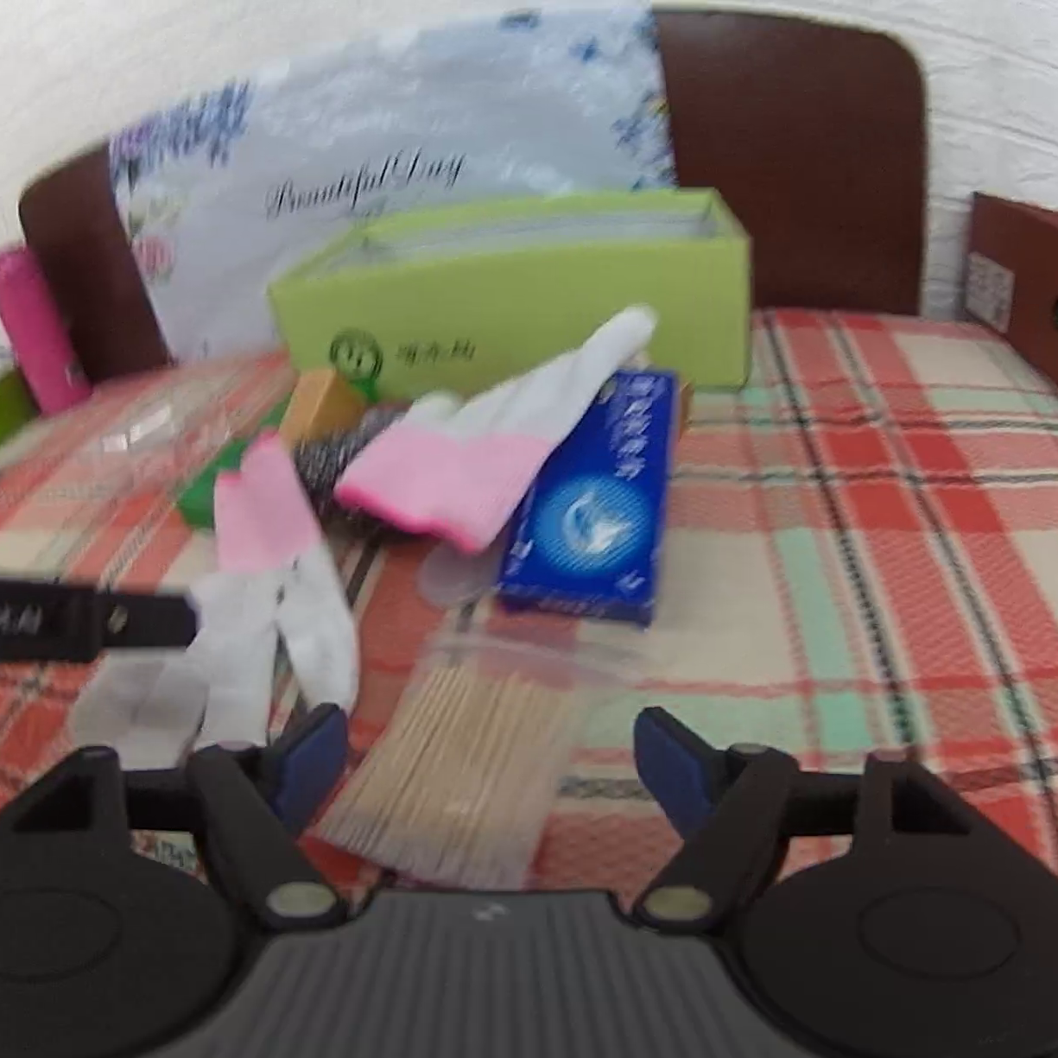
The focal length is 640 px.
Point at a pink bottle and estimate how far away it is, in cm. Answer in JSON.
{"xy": [18, 286], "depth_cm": 47.1}
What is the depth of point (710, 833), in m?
0.069
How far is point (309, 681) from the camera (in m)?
0.215
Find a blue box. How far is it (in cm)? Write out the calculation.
Pixel: (589, 524)
Edges: (534, 482), (665, 499)
Span in pixels = √((665 − 534)² + (499 − 482)²) = 132 px
Real span ≈ 5.0 cm
Depth = focal length × real span ÷ span in pixels = 640 × 5.0 ÷ 132 = 24.2 cm
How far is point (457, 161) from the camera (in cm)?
41.7
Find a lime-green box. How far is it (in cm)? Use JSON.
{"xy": [450, 298], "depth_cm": 33.3}
